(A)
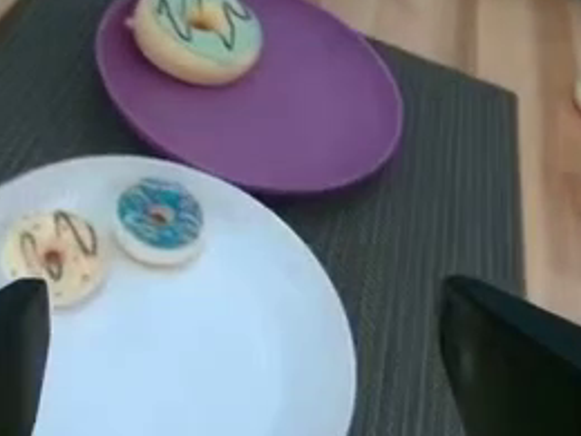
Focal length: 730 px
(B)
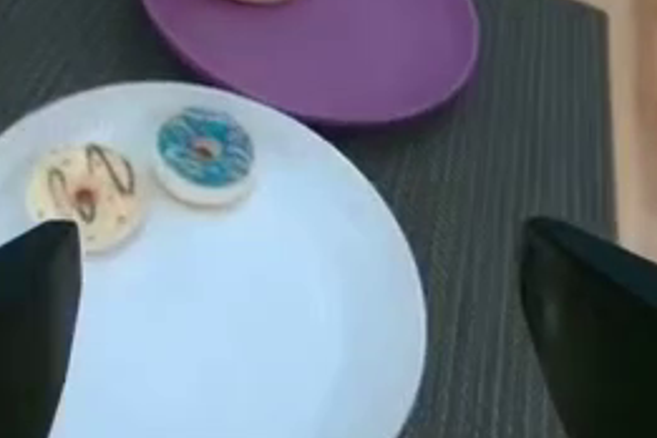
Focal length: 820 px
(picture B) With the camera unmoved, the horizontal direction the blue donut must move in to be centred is right.
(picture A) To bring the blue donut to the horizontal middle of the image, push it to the right.
